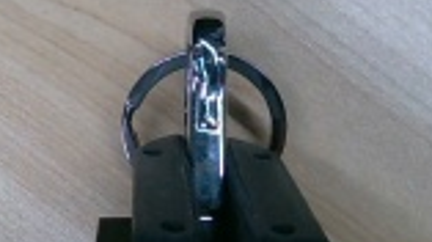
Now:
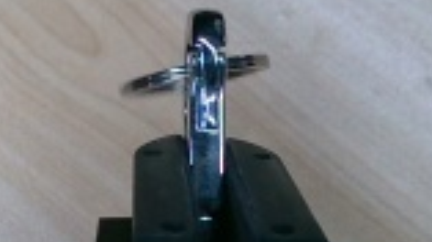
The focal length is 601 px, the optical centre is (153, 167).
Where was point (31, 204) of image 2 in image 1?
out of view
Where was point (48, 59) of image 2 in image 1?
out of view
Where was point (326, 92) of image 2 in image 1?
out of view
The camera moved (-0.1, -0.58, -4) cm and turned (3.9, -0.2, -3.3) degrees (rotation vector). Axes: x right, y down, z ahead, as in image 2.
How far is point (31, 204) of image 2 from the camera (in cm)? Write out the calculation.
Same point in image 1: out of view, so can't triangulate
Depth ≈ 15.9 cm
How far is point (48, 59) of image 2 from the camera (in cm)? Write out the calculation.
Same point in image 1: out of view, so can't triangulate
Depth ≈ 16.2 cm
